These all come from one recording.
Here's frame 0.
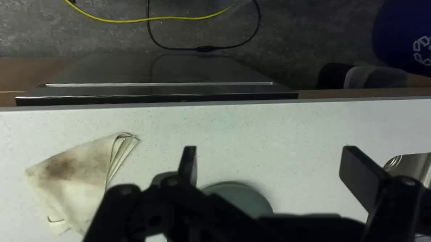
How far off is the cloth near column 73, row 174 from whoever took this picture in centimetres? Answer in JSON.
{"result_cm": 49.7}
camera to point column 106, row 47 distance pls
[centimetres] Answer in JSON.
{"result_cm": 126.9}
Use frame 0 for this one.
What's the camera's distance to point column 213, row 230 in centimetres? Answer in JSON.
{"result_cm": 8.4}
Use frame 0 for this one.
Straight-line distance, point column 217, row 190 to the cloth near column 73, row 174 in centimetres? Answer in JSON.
{"result_cm": 28.3}
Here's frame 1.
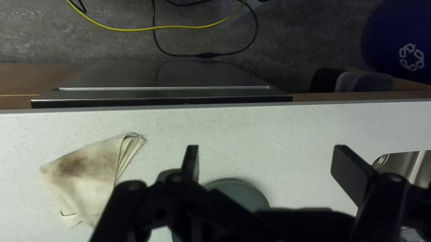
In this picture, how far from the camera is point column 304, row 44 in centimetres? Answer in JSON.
{"result_cm": 145.0}
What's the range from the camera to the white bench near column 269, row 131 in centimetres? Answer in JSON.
{"result_cm": 57.5}
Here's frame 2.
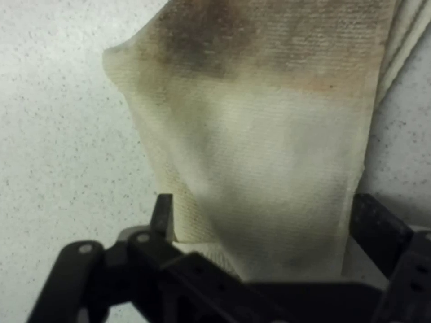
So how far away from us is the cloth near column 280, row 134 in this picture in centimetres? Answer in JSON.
{"result_cm": 15.8}
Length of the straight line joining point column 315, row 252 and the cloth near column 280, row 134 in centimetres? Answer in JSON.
{"result_cm": 6.0}
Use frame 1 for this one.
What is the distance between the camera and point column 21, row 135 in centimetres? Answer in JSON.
{"result_cm": 46.1}
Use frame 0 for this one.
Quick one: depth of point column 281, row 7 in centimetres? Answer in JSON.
{"result_cm": 136.2}
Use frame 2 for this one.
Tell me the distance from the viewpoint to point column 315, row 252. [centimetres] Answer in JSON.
{"result_cm": 16.4}
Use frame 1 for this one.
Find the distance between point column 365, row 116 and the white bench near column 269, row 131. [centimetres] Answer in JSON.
{"result_cm": 25.6}
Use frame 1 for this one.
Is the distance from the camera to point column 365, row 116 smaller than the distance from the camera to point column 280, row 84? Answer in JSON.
{"result": true}
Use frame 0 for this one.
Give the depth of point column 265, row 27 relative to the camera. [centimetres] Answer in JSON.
{"result_cm": 137.9}
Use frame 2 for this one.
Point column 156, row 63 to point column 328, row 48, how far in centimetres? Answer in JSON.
{"result_cm": 7.9}
